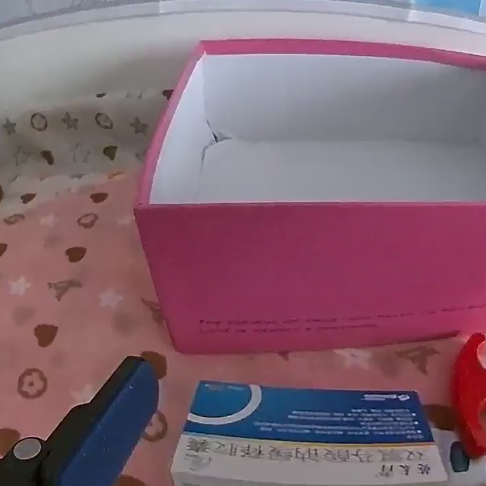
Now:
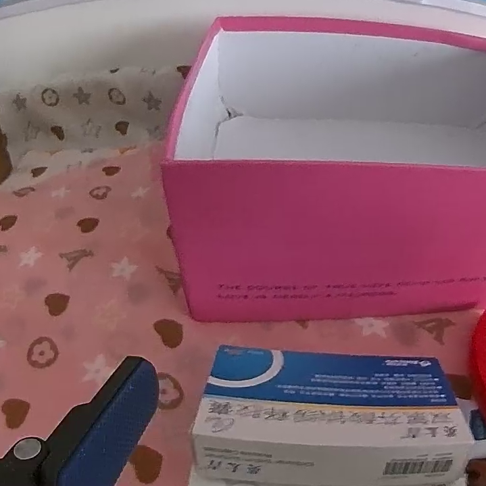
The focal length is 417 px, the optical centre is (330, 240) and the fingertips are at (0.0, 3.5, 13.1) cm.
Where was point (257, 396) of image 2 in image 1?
[234, 434]
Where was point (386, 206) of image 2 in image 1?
[363, 244]
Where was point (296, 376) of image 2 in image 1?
[273, 413]
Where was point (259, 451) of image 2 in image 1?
out of view
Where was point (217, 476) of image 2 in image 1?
out of view
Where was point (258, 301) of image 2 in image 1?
[239, 334]
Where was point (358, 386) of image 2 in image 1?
[334, 422]
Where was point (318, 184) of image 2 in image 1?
[292, 225]
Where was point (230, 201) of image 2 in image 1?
[204, 243]
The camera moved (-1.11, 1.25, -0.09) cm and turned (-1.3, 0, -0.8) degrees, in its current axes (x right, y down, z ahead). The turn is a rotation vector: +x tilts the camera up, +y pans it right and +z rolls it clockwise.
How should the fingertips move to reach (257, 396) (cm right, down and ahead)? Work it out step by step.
Match in image 1: (234, 434)
Lens distortion: too large to triangulate
Depth ≈ 15.9 cm
Right of the camera ≈ -2.9 cm
Down from the camera ≈ 6.4 cm
From the fingertips = (right, down, depth) - fingertips = (-2.9, 6.4, 15.9) - (0.0, 3.5, 13.1) = (-2.9, 2.9, 2.8) cm
Between the fingers? no
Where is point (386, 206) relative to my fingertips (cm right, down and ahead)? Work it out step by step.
Match in image 1: (363, 244)
Lens distortion: small
Without the rotation = (363, 244) rotated by (1.3, 0, 0.8) degrees = (363, 235)
Shift in y = 235 - 206 = 29 px
Pixels from centre = 235 - 240 = -5 px
Depth = (focal length · move down - pixels from centre · move ahead) / shift = (417 · 1.25 - (-5) · (-0.09)) / 29 = (521.25 - 0.45) / 29 = 520.8 / 29 = 18.0 cm
Right of the camera = (x - centre x) · depth / focal length = (386 - 330) · 18.0 / 417 = 2.4 cm
Down from the camera = (y - centre y) · depth / focal length = (206 - 240) · 18.0 / 417 = -1.5 cm
From the fingertips = (right, down, depth) - fingertips = (2.4, -1.5, 18.0) - (0.0, 3.5, 13.1) = (2.4, -5.0, 4.9) cm
Between the fingers? no
